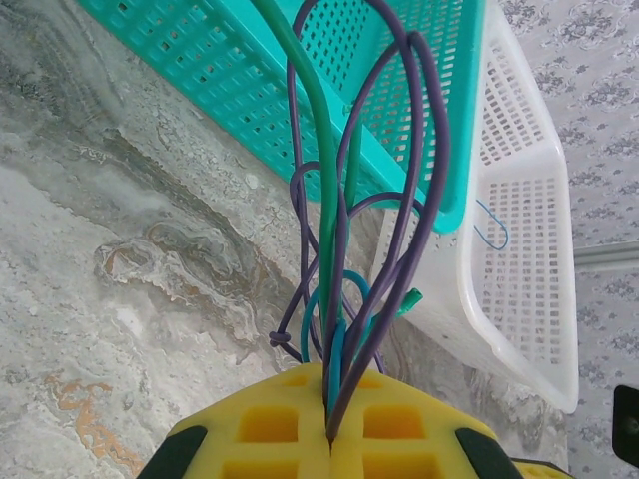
Looking through the camera, the white basket seen at (529, 249) is about 47 cm away.
In this photo, of the spot at pixel (32, 293) and the spot at pixel (260, 288), the more distant one is the spot at pixel (260, 288).
The camera depth at the spot at pixel (120, 122) is 20 cm.
Seen from the camera, the spot at pixel (221, 440) lies at a depth of 6 cm.
From where the picture was taken, the spot at pixel (457, 387) is about 42 cm away.
Measured from the camera, the spot at pixel (200, 173) is 23 cm away.
